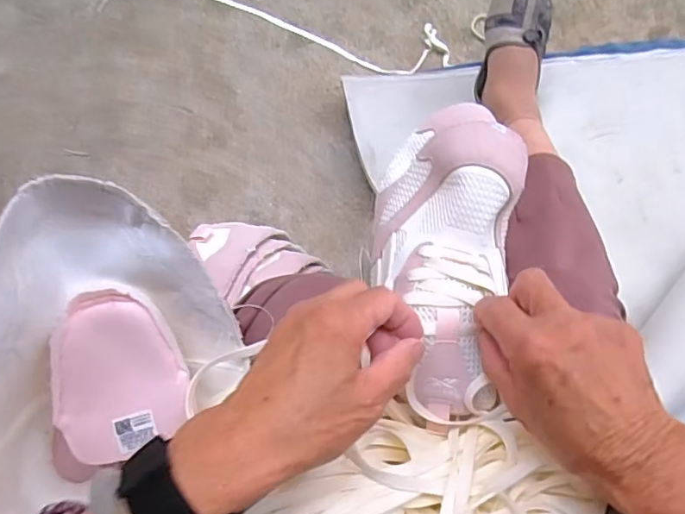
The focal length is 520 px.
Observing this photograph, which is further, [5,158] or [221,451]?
[5,158]

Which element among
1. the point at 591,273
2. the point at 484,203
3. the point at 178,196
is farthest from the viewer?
the point at 178,196

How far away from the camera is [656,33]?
0.804 meters

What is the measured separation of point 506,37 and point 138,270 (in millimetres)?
553

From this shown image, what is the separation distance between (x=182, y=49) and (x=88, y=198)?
637 mm

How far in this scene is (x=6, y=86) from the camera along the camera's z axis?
2.693 ft

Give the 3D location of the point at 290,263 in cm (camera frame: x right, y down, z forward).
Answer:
(-5.8, 0.7, 57.6)

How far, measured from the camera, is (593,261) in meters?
0.446

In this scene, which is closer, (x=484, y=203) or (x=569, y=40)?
(x=484, y=203)

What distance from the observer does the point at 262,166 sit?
78.6cm

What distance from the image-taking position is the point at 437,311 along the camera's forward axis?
0.345 m

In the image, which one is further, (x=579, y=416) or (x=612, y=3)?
(x=612, y=3)

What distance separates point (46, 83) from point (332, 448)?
826 mm

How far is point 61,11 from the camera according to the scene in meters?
0.877

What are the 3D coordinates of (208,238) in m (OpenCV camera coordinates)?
(-0.146, -0.021, 0.569)

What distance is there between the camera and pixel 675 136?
0.751 m

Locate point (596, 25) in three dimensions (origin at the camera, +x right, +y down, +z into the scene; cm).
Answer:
(40.4, -36.9, 80.9)

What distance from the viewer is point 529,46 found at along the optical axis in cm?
65.9

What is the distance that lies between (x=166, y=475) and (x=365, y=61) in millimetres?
722

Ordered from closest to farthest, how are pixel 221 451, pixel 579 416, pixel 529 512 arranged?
pixel 221 451 → pixel 579 416 → pixel 529 512

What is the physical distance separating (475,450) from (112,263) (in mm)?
263

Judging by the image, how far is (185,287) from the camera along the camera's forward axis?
342 mm

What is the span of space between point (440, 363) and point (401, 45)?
622mm
